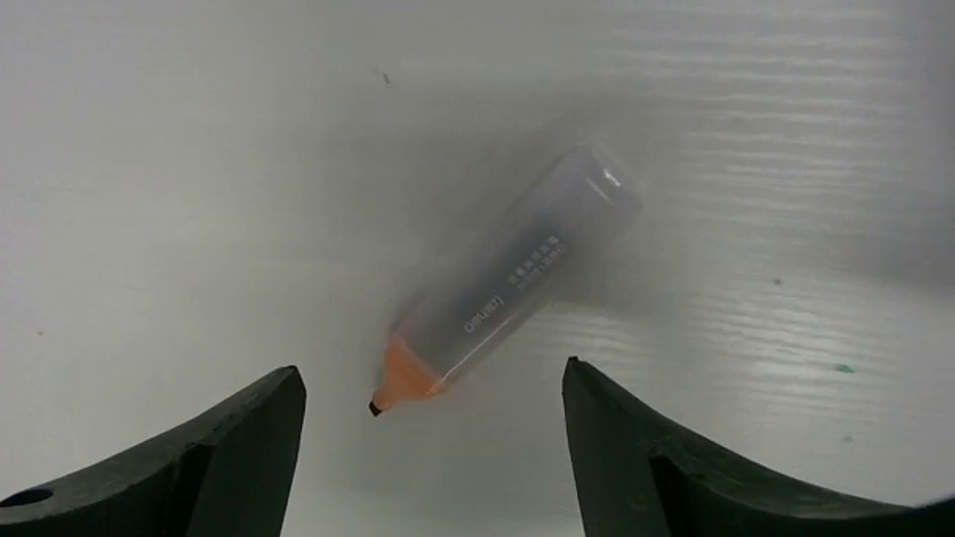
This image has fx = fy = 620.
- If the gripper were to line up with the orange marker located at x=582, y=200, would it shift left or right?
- Hmm, right.
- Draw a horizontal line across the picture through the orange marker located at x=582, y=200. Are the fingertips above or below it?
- In the picture, the fingertips are below the orange marker located at x=582, y=200.
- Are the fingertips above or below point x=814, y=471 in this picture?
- The fingertips appear above point x=814, y=471 in the picture.
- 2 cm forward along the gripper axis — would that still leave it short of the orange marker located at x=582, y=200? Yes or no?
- Yes.
